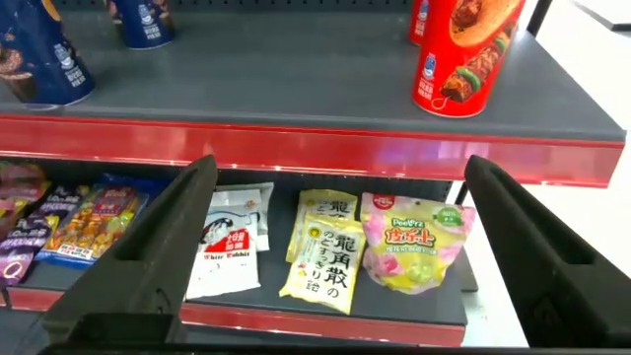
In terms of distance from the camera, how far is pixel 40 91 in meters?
0.288

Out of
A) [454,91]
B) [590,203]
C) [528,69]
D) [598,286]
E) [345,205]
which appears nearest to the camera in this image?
[598,286]

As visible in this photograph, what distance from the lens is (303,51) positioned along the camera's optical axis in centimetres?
39.0

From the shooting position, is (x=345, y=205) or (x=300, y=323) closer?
(x=300, y=323)

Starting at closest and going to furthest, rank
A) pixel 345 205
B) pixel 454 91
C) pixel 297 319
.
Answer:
1. pixel 454 91
2. pixel 297 319
3. pixel 345 205

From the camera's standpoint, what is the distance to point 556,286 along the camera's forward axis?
0.074 meters

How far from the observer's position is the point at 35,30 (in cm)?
26.6

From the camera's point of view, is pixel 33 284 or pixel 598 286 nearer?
pixel 598 286

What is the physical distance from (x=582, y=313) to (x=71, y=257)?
79.7 centimetres

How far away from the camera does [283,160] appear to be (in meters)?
0.285

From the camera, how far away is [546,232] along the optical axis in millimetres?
86

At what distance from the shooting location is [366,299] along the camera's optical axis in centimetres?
60.6

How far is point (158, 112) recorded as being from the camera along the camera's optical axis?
29.3 centimetres

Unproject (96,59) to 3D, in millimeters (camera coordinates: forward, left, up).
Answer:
(386, 260, 140)

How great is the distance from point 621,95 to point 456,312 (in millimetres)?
2562

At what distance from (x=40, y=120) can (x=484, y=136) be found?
397 millimetres

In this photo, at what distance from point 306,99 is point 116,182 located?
2.148 feet

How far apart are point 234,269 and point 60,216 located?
44.1 centimetres

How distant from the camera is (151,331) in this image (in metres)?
0.060

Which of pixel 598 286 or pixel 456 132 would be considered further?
pixel 456 132

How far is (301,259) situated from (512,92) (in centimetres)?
46.0

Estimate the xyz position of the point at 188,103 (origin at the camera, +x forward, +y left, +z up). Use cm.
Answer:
(30.4, 11.7, 6.9)

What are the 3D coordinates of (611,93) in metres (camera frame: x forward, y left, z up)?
(2.204, -2.053, 0.569)
